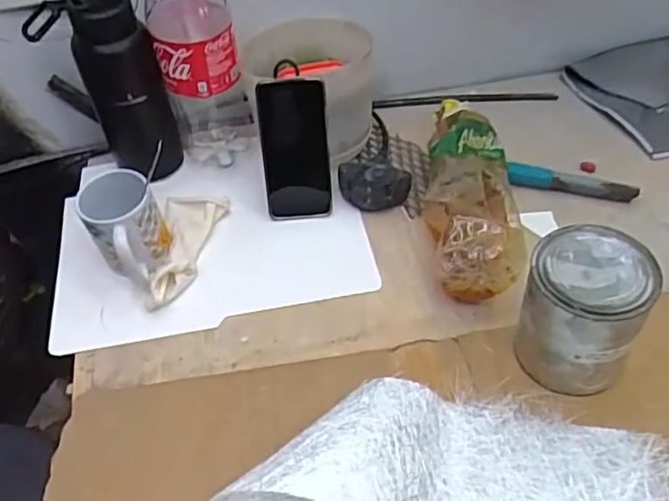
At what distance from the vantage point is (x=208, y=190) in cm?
77.2

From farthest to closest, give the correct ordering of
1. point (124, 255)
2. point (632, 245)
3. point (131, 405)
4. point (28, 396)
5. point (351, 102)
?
point (28, 396) → point (351, 102) → point (124, 255) → point (131, 405) → point (632, 245)

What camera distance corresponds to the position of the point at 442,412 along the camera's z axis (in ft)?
1.849

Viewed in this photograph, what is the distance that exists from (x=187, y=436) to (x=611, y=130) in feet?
2.261

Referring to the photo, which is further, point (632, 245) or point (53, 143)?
point (53, 143)

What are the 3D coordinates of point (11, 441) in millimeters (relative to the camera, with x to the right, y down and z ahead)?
(-371, 220, 693)

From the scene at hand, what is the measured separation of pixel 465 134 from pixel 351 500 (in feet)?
1.508

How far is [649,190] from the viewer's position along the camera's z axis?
0.764m

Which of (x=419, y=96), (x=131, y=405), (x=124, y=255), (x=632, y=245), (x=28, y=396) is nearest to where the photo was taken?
(x=632, y=245)

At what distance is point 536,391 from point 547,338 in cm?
7.5

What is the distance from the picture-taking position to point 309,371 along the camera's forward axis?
611mm

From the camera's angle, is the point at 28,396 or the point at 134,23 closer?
the point at 134,23

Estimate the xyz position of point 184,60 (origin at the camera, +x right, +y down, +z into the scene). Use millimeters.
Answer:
(-167, -211, 671)

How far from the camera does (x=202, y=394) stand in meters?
0.594

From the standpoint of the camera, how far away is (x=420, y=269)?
2.275 feet

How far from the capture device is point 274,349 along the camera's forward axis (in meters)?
0.636

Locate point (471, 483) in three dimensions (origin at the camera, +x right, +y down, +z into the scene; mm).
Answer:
(118, 202, 522)

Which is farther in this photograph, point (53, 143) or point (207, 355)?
point (53, 143)

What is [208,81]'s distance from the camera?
2.271 feet

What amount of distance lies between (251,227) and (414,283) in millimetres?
214

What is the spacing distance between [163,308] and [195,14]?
1.141 ft

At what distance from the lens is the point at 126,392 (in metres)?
0.592

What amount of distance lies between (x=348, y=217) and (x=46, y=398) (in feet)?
2.636
